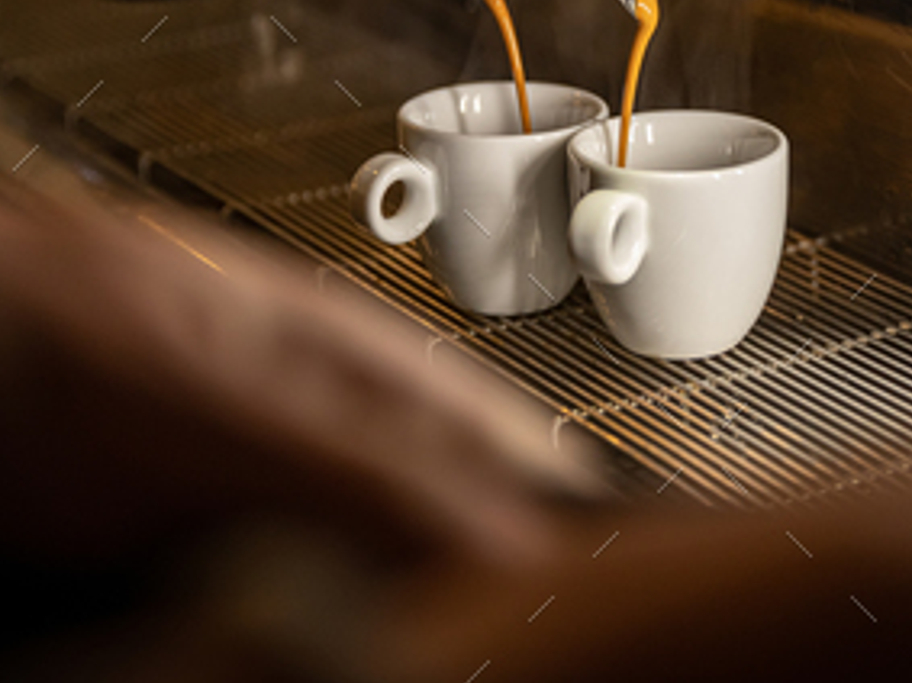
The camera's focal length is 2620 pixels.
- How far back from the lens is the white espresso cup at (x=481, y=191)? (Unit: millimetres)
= 690
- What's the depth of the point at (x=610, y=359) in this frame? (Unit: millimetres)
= 673
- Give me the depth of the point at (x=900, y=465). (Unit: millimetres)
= 616
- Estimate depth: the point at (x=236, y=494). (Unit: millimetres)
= 600
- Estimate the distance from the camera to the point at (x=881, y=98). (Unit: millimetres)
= 689
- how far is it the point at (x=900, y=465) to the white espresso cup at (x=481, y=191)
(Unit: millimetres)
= 142
